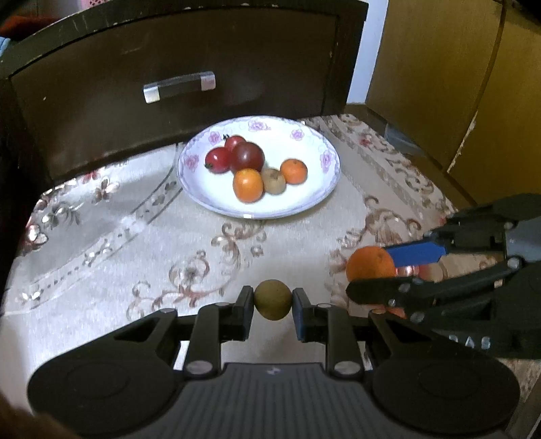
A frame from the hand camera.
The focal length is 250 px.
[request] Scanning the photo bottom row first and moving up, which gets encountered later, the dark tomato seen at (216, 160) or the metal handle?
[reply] the metal handle
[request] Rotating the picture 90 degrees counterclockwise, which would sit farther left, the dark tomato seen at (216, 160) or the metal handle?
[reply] the metal handle
